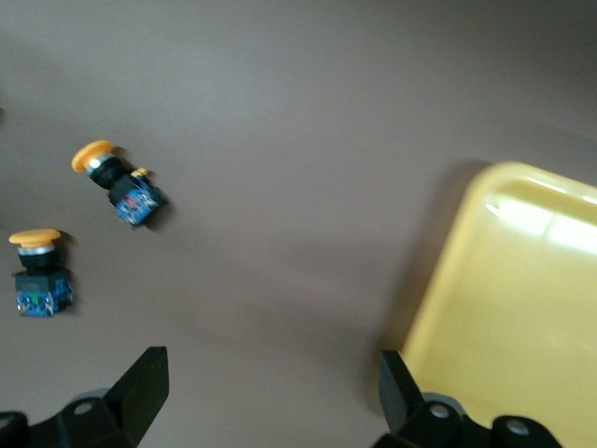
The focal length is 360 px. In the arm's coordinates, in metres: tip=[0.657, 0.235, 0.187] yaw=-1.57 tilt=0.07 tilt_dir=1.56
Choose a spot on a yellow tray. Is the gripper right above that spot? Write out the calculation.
Yellow tray: pixel (502, 340)
Spot straight below the gripper: (300, 266)
Offset right in the image: about 0.192 m
Offset up in the image: about -0.073 m
Image right, in the arm's axes = (cos(yaw), sin(yaw)) = (cos(-1.57), sin(-1.57)) = (0.001, -1.000)
Image up, in the arm's axes = (-sin(yaw), cos(yaw)) = (1.000, 0.001)
Move = offset right * image right + offset up * image up = 0.192 * (0.001, -1.000) + (-0.073) * (1.000, 0.001) = (-0.073, -0.192) m
Target = tip + move = (0.657, 0.235) + (-0.073, -0.192) = (0.584, 0.043) m
Length of the move = sqrt((-0.073)^2 + (-0.192)^2) = 0.205 m
Lined up (within 0.02 m)? 0.205 >= 0.02, so no
